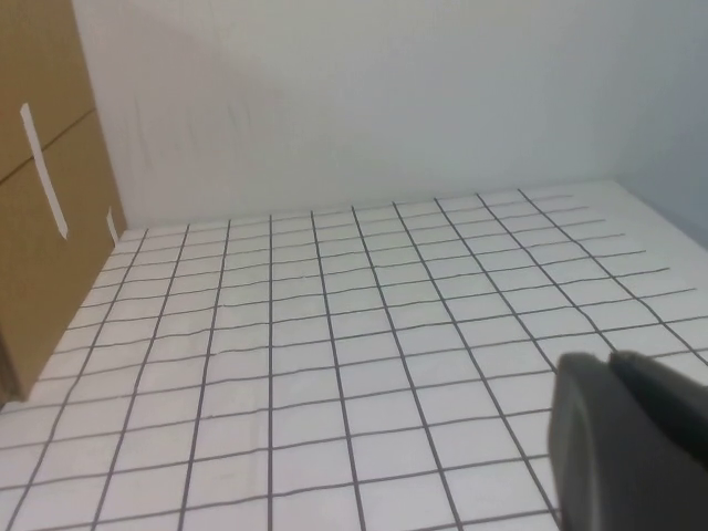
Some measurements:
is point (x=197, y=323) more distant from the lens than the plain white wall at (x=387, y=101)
no
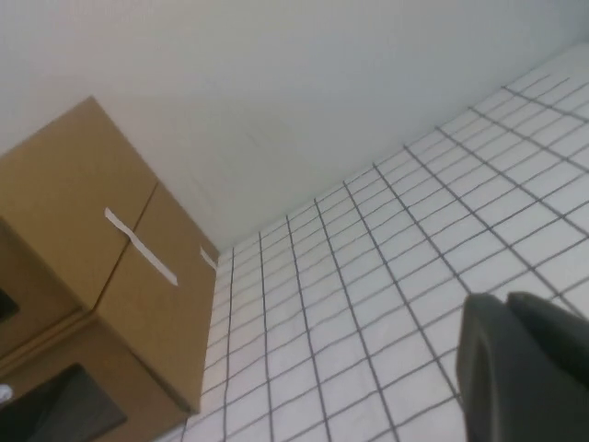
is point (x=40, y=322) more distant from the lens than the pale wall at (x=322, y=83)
no
